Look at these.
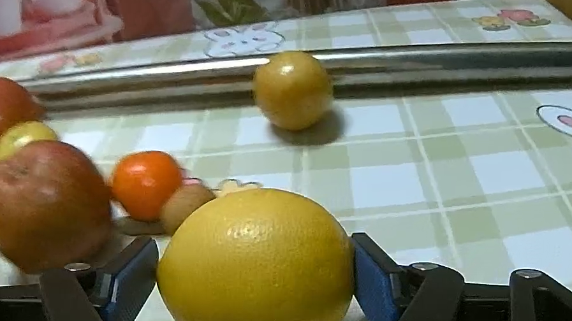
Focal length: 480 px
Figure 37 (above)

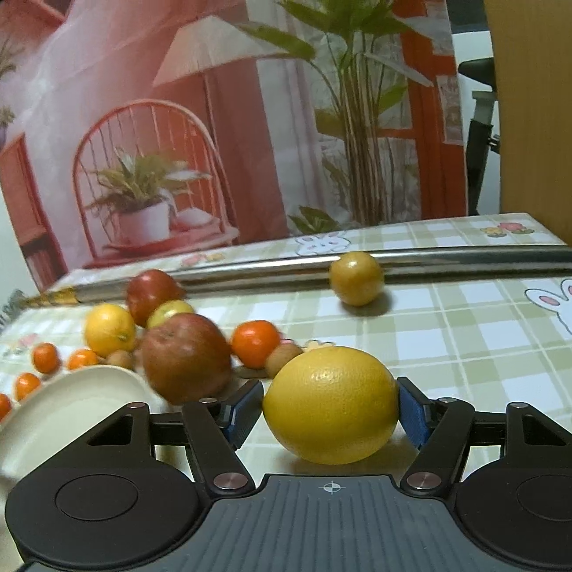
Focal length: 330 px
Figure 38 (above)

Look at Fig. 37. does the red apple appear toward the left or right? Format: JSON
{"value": "left"}
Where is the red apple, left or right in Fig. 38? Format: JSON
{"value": "left"}
